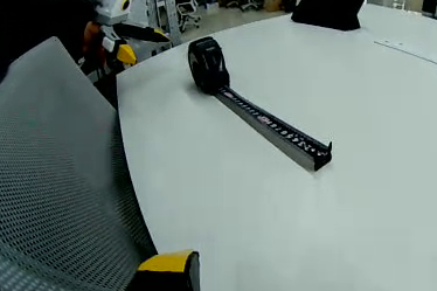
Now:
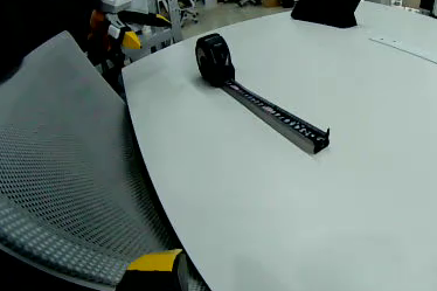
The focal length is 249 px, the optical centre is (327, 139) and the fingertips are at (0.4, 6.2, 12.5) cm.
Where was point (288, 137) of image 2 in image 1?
[285, 151]
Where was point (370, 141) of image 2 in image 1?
[376, 154]
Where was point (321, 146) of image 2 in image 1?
[322, 162]
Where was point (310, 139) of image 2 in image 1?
[309, 154]
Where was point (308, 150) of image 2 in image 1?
[308, 167]
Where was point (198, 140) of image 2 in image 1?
[187, 154]
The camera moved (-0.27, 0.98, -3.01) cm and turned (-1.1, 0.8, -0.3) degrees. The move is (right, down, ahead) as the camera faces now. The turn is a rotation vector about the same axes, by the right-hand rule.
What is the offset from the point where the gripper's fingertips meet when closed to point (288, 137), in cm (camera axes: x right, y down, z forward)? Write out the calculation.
Same point in image 1: (285, 151)
Lens distortion: small
Without the rotation = (285, 151) rotated by (1.1, -0.8, 0.3) degrees = (281, 146)
Parallax in y = 146 − 137 = 9 px, too small to triangulate
Estimated depth ≈ 30.1 cm
Right of the camera = (x − centre x) × depth ÷ focal length = (288 − 327) × 30.1 ÷ 249 = -4.7 cm
Down from the camera = (y − centre y) × depth ÷ focal length = (137 − 139) × 30.1 ÷ 249 = -0.2 cm
Offset = (right, down, depth) − fingertips = (-4.7, -0.2, 30.1) − (0.4, 6.2, 12.5) = (-5.1, -6.4, 17.6) cm
Between the fingers? no
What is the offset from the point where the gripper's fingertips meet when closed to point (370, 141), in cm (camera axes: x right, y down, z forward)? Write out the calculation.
Same point in image 1: (376, 154)
Lens distortion: small
Without the rotation = (376, 154) rotated by (1.1, -0.8, 0.3) degrees = (372, 149)
Parallax in y = 149 − 141 = 8 px, too small to triangulate
Estimated depth ≈ 30.4 cm
Right of the camera ≈ 5.4 cm
Down from the camera ≈ 0.3 cm
Offset = (right, down, depth) − fingertips = (5.4, 0.3, 30.4) − (0.4, 6.2, 12.5) = (5.0, -5.9, 17.9) cm
Between the fingers? no
